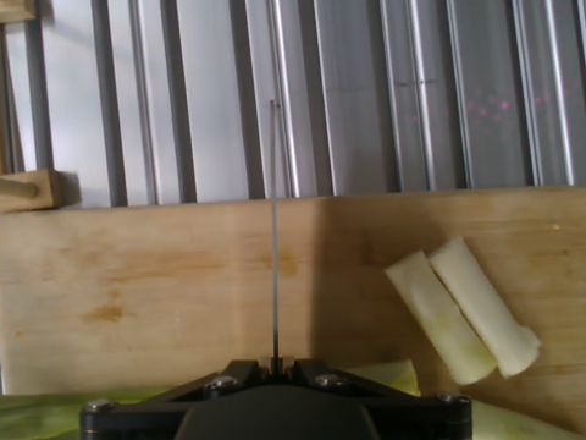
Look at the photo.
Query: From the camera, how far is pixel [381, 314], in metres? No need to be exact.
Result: Close to 0.30 metres.
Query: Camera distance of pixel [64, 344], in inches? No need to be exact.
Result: Its depth is about 12 inches.
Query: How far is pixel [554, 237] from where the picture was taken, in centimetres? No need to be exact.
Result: 31 centimetres.
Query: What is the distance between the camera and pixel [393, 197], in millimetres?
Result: Close to 306 millimetres.
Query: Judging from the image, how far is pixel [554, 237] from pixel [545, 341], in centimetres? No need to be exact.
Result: 6 centimetres or so.
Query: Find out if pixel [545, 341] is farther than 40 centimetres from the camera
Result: No
